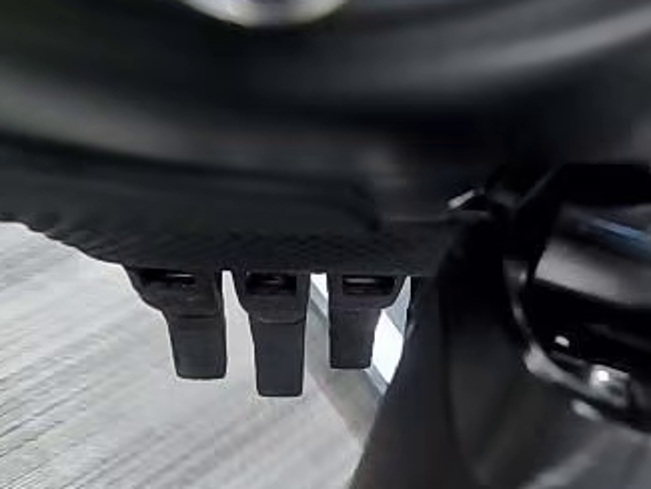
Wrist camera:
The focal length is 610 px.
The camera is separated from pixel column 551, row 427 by 2.7 inches.
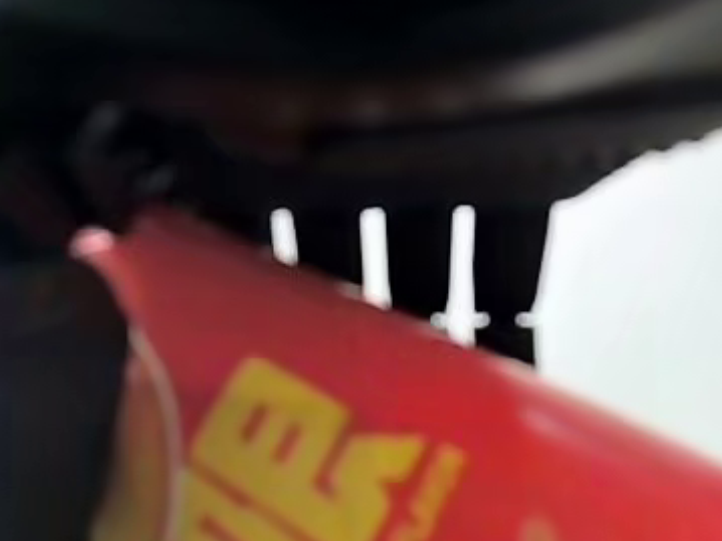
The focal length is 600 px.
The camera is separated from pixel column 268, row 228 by 4.1 inches.
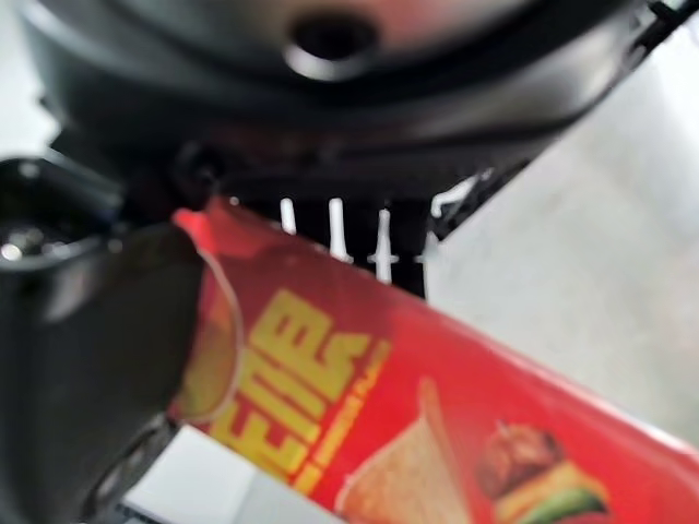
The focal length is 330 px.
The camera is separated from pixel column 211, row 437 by 3.4 inches.
